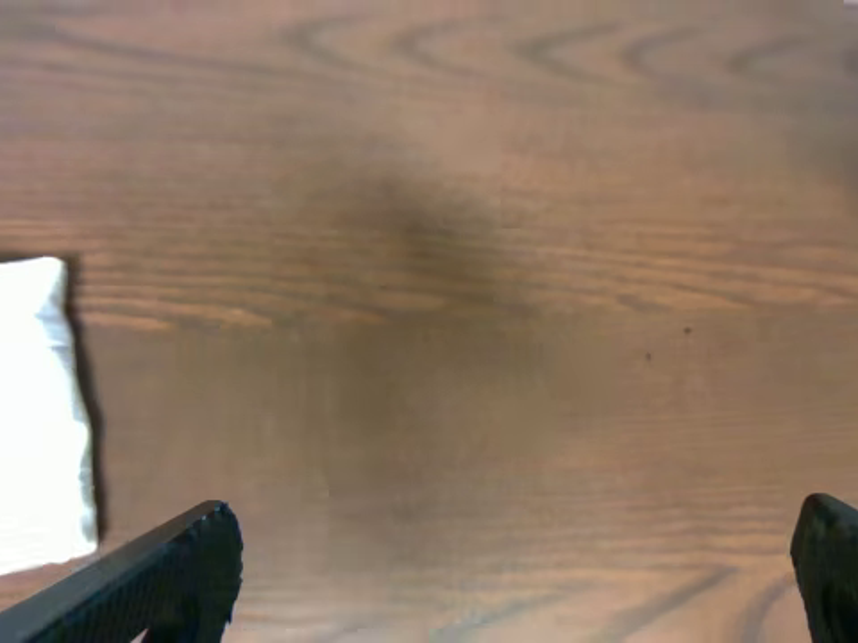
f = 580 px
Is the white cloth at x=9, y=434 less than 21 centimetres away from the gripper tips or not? No.
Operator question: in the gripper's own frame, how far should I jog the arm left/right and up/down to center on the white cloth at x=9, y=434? Left 26.4 centimetres, then down 11.7 centimetres.
